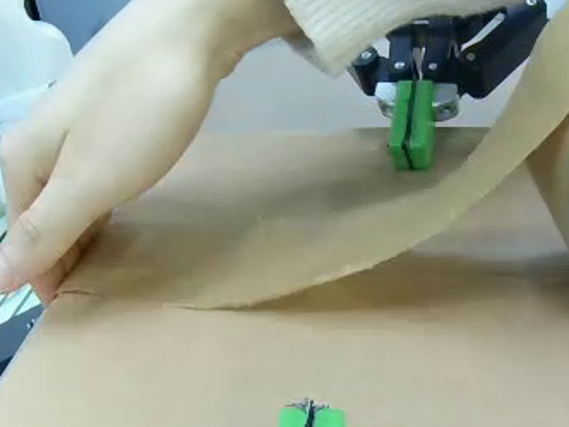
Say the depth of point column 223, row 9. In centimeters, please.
Depth: 20.6 cm.
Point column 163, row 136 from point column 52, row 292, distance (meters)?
Approximately 0.086 m.
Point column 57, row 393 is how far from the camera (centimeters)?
That's 18.9 cm.
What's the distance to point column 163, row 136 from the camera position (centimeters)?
20.5 cm from the camera.
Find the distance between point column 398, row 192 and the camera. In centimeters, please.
Somewhere near 25.8 cm.
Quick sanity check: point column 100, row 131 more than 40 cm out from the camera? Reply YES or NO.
NO
